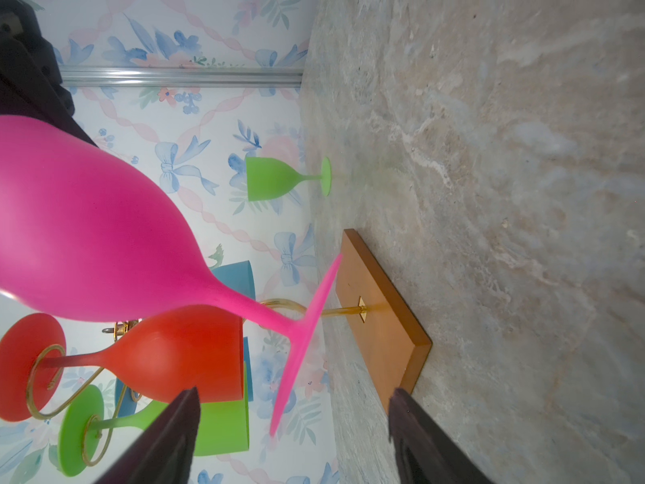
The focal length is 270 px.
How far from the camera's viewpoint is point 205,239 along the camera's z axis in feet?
2.315

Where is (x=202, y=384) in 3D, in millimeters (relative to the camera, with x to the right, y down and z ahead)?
(-91, 101, 193)

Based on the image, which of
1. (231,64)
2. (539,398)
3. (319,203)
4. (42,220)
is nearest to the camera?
(42,220)

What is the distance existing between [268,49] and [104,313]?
0.821 metres

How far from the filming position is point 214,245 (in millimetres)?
708

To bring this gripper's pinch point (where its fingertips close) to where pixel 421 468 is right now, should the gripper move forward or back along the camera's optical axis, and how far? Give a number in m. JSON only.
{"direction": "back", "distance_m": 0.018}

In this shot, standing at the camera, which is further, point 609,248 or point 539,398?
point 539,398

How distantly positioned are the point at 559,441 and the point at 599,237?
10.9 cm

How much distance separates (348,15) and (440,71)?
0.261 m

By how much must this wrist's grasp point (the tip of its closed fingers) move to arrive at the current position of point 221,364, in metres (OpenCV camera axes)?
(-0.064, 0.032, 0.100)

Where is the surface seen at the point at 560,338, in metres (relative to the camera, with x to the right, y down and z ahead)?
(0.129, 0.050, 0.164)

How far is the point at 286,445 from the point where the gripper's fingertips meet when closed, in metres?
0.700

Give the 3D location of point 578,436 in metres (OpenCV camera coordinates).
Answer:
(0.134, 0.096, 0.157)

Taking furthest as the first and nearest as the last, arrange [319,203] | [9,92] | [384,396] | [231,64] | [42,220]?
1. [231,64]
2. [319,203]
3. [384,396]
4. [9,92]
5. [42,220]

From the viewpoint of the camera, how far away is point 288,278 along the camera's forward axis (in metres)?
0.734

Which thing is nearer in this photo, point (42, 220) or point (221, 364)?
point (42, 220)

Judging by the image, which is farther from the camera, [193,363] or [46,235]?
[193,363]

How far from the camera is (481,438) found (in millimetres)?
220

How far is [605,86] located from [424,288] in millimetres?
178

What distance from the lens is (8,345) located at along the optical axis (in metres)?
0.167

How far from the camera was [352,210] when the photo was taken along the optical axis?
0.451 m

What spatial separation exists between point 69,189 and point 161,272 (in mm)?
45

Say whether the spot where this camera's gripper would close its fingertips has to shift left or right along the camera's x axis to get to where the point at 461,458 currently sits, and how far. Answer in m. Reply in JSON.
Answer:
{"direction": "right", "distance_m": 0.044}

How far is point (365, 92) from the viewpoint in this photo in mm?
382

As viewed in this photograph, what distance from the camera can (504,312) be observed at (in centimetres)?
19.6

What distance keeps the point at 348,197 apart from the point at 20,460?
0.902 metres

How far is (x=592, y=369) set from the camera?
0.150m
